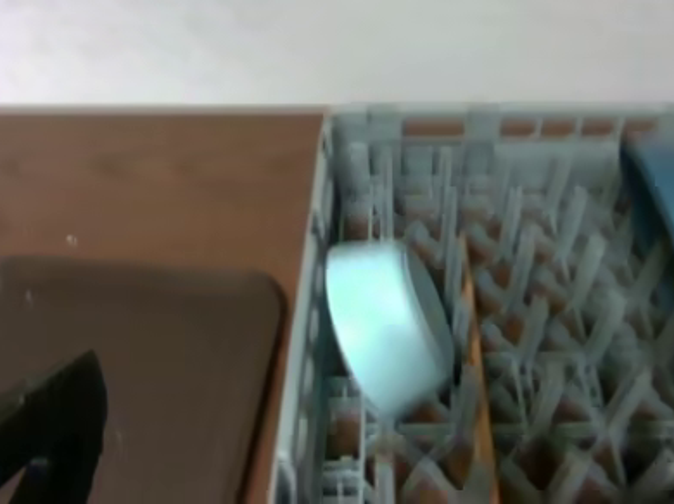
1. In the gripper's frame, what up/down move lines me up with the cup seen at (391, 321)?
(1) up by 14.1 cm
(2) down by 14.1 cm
(2)
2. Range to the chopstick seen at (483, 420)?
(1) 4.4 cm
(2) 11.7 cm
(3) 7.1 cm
(3)
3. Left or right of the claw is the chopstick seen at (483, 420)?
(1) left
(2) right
(2)
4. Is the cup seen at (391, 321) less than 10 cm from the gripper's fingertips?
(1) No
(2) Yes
(1)
